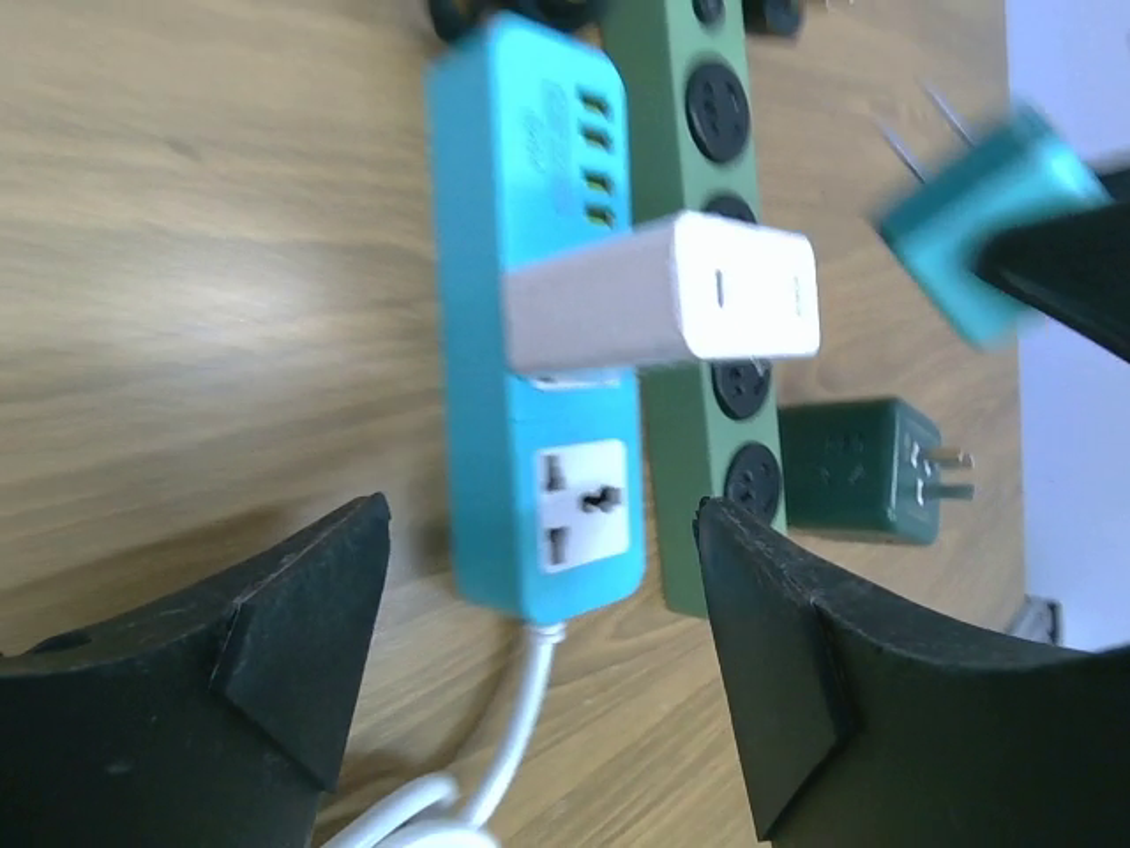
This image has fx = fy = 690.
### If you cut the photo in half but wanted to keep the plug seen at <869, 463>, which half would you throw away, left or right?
left

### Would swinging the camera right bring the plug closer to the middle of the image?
yes

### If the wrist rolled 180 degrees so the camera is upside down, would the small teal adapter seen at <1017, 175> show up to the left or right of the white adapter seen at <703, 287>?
left

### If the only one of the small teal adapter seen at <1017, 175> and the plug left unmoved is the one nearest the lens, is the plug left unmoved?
no

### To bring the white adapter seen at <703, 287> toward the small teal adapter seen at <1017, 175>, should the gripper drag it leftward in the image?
no

